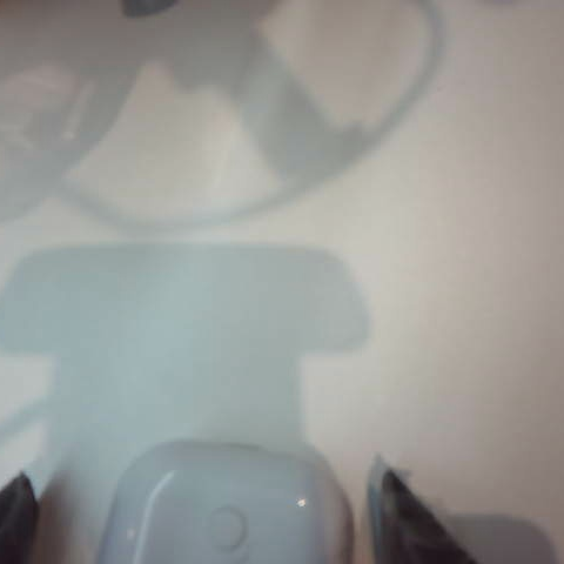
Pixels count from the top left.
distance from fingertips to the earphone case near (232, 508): 1.1 cm
